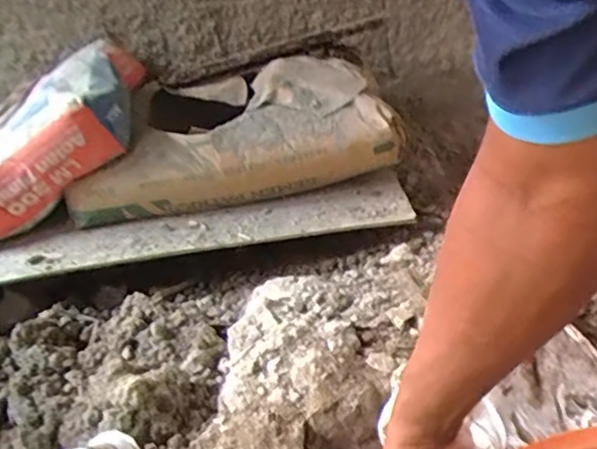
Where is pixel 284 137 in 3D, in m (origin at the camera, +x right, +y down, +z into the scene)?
(-0.022, -0.136, 0.938)

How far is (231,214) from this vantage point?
95.0 centimetres

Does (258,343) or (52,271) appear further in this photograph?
(52,271)

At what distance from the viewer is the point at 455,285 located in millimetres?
378

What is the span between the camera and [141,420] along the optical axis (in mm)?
654

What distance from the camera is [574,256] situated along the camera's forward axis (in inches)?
13.03

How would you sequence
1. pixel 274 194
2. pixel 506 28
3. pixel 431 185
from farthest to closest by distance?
1. pixel 431 185
2. pixel 274 194
3. pixel 506 28

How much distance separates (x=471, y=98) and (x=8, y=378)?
3.437ft

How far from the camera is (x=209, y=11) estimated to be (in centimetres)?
114.7

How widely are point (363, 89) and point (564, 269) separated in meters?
0.72

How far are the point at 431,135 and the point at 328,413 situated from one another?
0.79 metres

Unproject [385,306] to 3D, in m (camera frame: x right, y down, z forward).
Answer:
(0.109, 0.102, 0.751)

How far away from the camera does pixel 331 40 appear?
1.12 m

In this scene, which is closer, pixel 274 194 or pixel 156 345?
pixel 156 345

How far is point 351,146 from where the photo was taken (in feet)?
3.08

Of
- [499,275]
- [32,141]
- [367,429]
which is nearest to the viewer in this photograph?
[499,275]

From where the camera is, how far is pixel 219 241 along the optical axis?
897 mm

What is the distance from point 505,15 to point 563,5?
26 millimetres

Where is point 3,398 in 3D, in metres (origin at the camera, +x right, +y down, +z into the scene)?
(-0.381, 0.224, 0.776)

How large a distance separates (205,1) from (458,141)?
0.59m

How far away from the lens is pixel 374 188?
39.20 inches

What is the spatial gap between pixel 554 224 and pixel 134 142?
738 mm

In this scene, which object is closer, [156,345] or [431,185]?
[156,345]
